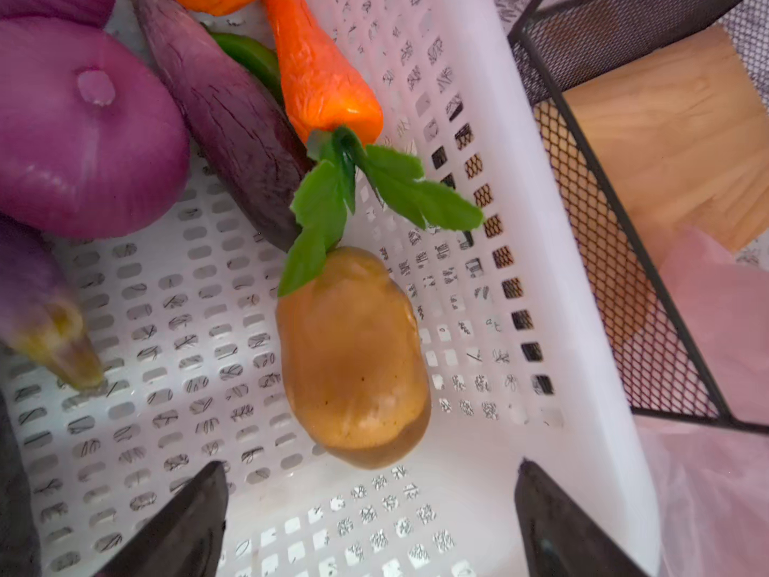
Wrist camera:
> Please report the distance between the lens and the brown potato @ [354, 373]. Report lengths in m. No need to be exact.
0.14 meters
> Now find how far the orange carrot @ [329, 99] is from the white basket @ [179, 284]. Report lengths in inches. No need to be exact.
4 inches
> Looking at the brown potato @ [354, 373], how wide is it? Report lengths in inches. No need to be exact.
2 inches
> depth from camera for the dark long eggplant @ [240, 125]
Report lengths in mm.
151 millimeters
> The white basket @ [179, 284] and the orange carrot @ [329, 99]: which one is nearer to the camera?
the orange carrot
